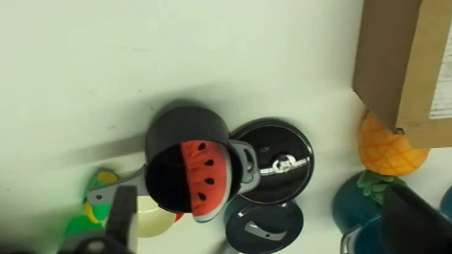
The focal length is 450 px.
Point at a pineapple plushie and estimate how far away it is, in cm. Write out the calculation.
Position in the image: (391, 157)
Edges: (358, 133), (414, 170)
Span in the image = √((414 − 358)² + (170 − 133)²) = 67 px
Actual span ≈ 7.8 cm
Depth = focal length × actual span ÷ span in the image = 450 × 7.8 ÷ 67 = 52.4 cm
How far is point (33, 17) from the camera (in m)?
0.479
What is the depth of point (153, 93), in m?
0.542
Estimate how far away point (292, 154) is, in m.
0.590
